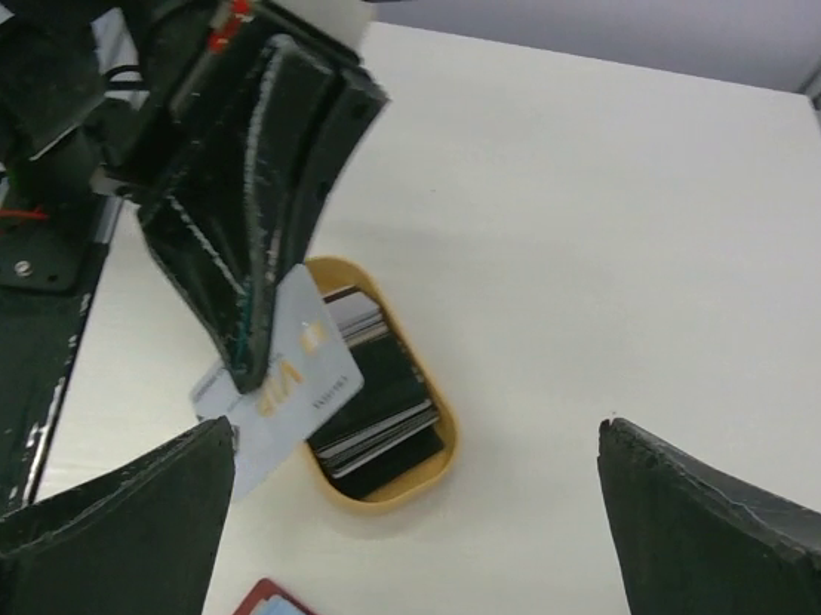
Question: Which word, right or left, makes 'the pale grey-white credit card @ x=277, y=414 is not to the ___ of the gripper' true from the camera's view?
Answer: right

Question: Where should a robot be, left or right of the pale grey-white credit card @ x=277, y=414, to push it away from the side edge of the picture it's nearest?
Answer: left

